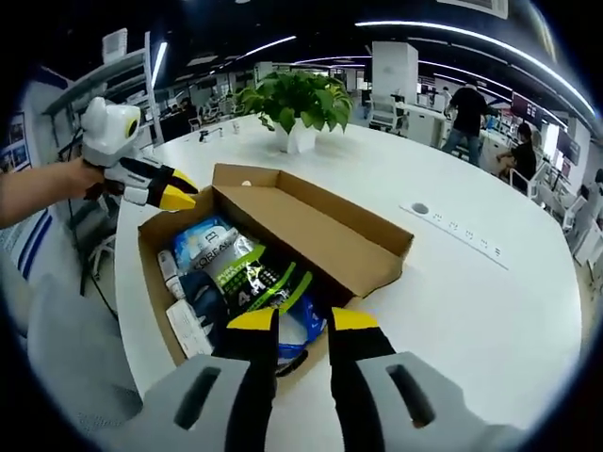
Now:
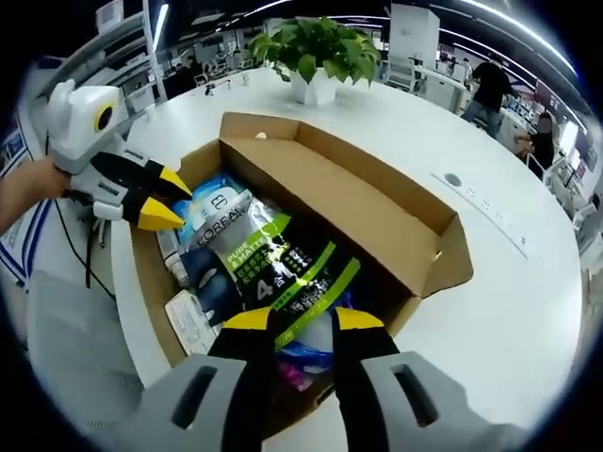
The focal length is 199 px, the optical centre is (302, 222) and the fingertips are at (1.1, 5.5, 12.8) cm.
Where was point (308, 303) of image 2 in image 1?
[275, 306]
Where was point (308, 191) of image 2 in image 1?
[282, 228]
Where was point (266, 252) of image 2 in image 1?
[246, 272]
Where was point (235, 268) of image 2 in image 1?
[223, 284]
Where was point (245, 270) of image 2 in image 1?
[230, 285]
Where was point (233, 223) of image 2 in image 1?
[222, 253]
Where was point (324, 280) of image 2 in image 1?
[287, 289]
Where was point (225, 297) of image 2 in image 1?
[215, 305]
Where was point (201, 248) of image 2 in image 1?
[196, 271]
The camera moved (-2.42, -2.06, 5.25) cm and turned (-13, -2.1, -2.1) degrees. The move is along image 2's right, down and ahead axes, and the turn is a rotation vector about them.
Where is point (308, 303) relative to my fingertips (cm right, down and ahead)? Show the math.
Same point in image 1: (275, 306)
Lens distortion: small
Without the rotation = (275, 306) rotated by (13, 2.1, 2.1) degrees = (282, 256)
Parallax in y = 256 - 303 = -47 px
Pixels from centre = 256 - 222 = 34 px
Depth = (focal length * move down - pixels from centre * move ahead) / parallax = (199 * (-2.06) - 34 * 5.25) / (-47) = (-409.94 - 178.5) / (-47) = -588.44 / (-47) = 12.5 cm
Right of the camera: about 0.4 cm
Down from the camera: about 5.4 cm
Offset = (right, down, depth) - fingertips = (0.4, 5.4, 12.5) - (1.1, 5.5, 12.8) = (-0.7, -0.1, -0.3) cm
Would the fingertips close on that exact spot? yes
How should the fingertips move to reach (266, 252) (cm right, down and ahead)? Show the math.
Same point in image 1: (246, 272)
Lens distortion: too large to triangulate
Depth: about 16.4 cm
Right of the camera = (x - centre x) * depth / focal length = (266 - 302) * 16.4 / 199 = -3.0 cm
Down from the camera = (y - centre y) * depth / focal length = (252 - 222) * 16.4 / 199 = 2.5 cm
Offset = (right, down, depth) - fingertips = (-3.0, 2.5, 16.4) - (1.1, 5.5, 12.8) = (-4.1, -3.0, 3.6) cm
Would the fingertips close on that exact spot? no
